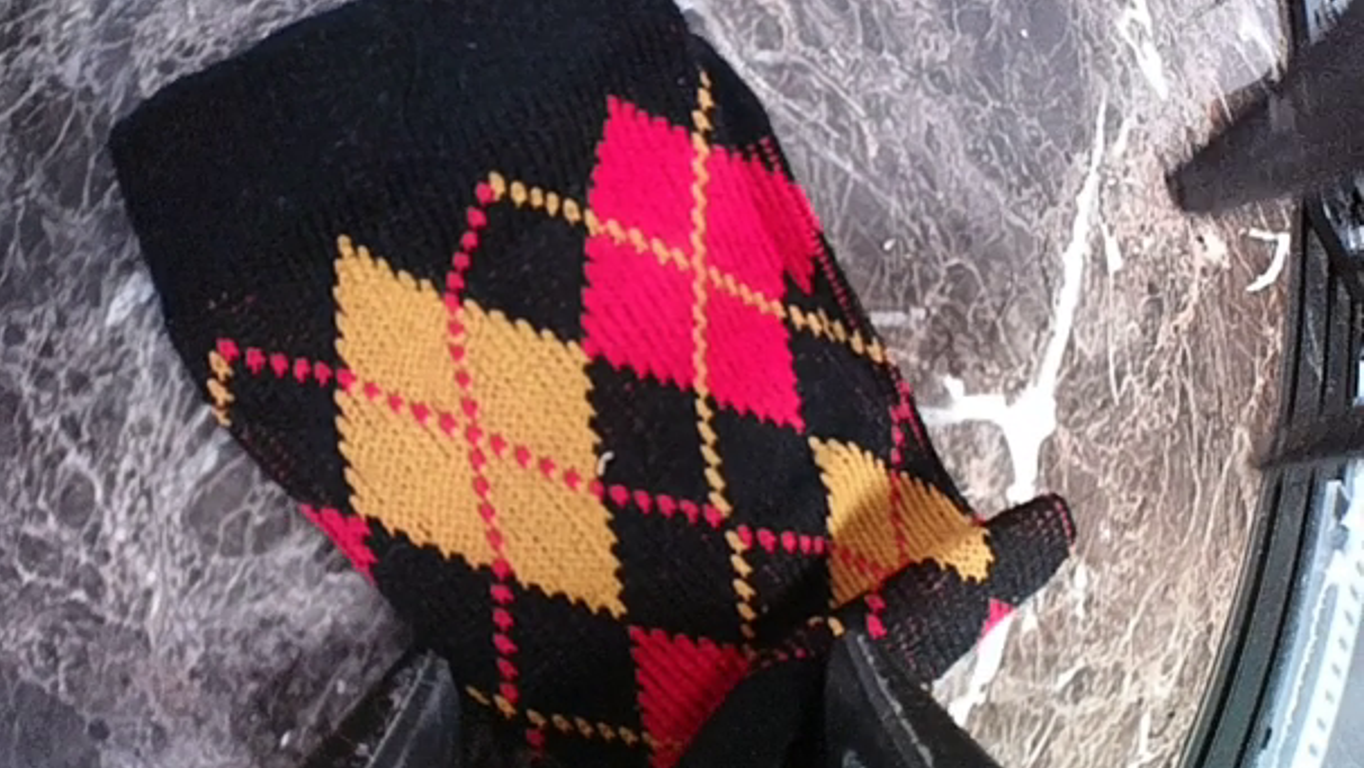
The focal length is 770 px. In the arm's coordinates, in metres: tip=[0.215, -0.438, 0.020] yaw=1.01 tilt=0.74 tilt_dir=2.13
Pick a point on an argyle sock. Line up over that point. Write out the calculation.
Argyle sock: pixel (500, 280)
Going straight down, the gripper lands at: (630, 674)
Offset right in the picture ≈ -0.018 m
Offset up in the picture ≈ 0.053 m
Picture right, in the arm's axes = (cos(yaw), sin(yaw)) = (cos(1.01), sin(1.01)) = (0.532, 0.847)
Picture up, in the arm's axes = (-sin(yaw), cos(yaw)) = (-0.847, 0.532)
Move = offset right × picture right + offset up × picture up = -0.018 × (0.532, 0.847) + 0.053 × (-0.847, 0.532) = (-0.054, 0.013) m
Target = tip + move = (0.215, -0.438) + (-0.054, 0.013) = (0.161, -0.425) m
Distance to move = √((-0.054)² + 0.013²) = 0.056 m
Lined up to begin with (within 0.02 m)? 0.056 ≥ 0.02, so no
